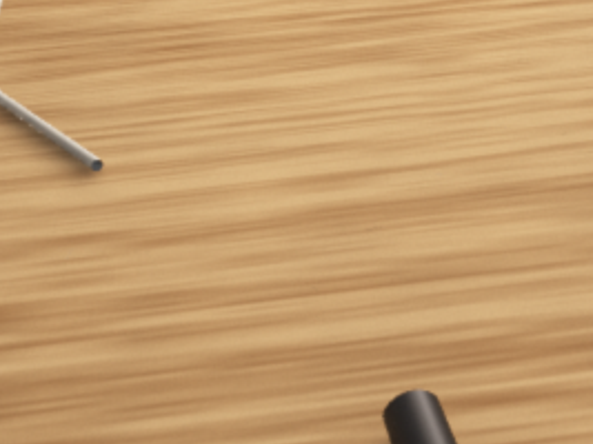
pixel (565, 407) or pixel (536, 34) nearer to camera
pixel (565, 407)

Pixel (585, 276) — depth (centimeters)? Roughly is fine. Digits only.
16

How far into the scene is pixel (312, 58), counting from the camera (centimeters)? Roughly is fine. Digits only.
26

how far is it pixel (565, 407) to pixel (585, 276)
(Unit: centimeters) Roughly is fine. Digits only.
4

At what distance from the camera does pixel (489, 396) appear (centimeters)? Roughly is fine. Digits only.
14

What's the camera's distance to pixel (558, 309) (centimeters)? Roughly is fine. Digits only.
16

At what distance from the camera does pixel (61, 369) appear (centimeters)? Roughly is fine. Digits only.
16

